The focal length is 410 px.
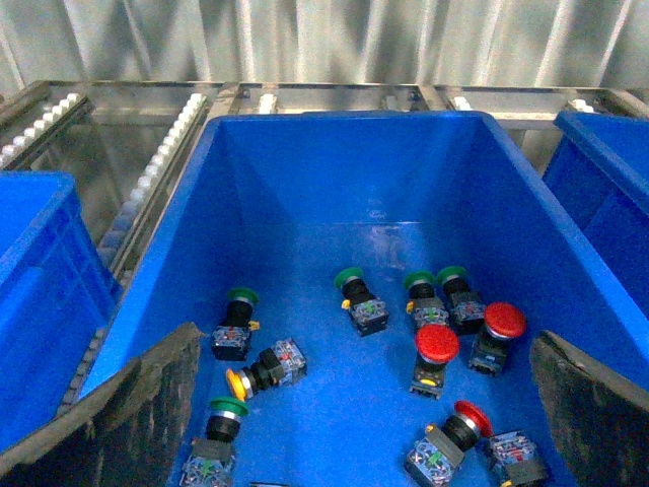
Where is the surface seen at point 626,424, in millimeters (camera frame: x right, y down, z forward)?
(55, 32, 73)

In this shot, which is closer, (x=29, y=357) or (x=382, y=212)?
(x=29, y=357)

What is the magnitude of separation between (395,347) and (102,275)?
0.357 m

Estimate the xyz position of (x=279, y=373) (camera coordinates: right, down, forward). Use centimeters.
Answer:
(-4.4, 12.4, 40.3)

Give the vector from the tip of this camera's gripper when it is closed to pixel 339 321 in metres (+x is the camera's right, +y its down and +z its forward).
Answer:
(0.010, 0.066, 0.392)

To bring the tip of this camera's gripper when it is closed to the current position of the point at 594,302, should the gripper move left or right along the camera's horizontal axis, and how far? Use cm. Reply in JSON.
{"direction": "right", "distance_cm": 19.1}

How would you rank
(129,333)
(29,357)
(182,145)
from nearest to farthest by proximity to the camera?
(129,333)
(29,357)
(182,145)

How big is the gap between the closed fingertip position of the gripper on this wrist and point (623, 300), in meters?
0.272

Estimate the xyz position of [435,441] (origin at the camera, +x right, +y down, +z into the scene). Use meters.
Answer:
(0.097, 0.167, 0.349)

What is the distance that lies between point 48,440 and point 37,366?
14.86 inches

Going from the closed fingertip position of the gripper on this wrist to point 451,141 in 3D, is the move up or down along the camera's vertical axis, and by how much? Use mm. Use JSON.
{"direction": "up", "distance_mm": 171}

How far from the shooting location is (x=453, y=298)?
0.472 m

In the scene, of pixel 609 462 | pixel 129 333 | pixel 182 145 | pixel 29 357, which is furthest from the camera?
pixel 182 145

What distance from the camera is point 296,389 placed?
42.2cm

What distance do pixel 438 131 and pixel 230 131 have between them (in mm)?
285

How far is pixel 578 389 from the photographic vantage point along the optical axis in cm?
8.4

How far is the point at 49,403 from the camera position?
379 mm

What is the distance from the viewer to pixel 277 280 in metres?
0.551

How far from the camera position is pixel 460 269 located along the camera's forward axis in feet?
1.670

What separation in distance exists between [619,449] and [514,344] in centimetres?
37.1

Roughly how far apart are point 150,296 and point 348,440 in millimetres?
227

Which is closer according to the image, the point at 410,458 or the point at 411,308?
the point at 410,458

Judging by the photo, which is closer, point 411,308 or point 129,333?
point 129,333

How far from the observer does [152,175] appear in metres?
0.694

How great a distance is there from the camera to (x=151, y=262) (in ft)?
1.046

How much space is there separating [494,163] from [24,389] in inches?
20.95

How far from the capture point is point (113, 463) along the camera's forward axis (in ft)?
0.222
